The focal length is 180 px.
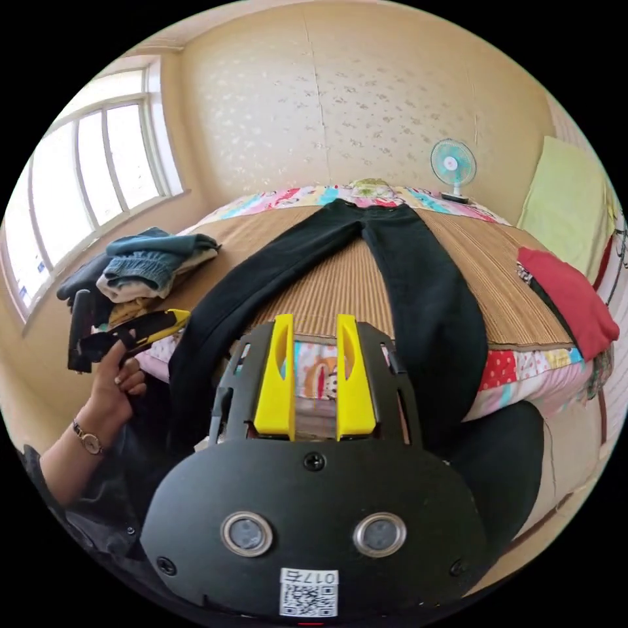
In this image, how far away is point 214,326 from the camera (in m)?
0.26

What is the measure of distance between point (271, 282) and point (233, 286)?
0.07 meters

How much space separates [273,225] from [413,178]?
1.29m

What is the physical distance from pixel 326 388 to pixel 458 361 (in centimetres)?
15.9

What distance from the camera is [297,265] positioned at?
361 mm

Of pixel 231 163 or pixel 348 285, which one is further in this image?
pixel 231 163

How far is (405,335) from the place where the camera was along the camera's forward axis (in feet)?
0.67

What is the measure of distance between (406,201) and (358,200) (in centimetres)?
28.7

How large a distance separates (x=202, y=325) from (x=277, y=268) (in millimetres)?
181

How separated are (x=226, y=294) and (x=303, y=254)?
18.9 cm

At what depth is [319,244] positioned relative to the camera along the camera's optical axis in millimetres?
428

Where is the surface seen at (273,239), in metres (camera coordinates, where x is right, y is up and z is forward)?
(-0.117, 0.243, 0.516)

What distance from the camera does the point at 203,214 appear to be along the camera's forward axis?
1.49 m

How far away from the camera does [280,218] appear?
27.12 inches

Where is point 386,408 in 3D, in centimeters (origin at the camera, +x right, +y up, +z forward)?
(2.9, -3.4, 6.4)

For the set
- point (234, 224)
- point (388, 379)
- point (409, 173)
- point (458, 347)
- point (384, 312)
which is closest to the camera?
point (388, 379)

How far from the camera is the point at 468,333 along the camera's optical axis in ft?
0.59

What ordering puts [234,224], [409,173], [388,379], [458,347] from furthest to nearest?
[409,173] > [234,224] > [458,347] > [388,379]

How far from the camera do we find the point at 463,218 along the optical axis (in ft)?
1.99

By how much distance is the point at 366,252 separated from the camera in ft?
1.35

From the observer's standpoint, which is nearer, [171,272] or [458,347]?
[458,347]

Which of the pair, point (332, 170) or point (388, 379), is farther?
point (332, 170)

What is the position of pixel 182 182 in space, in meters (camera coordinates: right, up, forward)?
(-1.212, 1.289, 1.172)
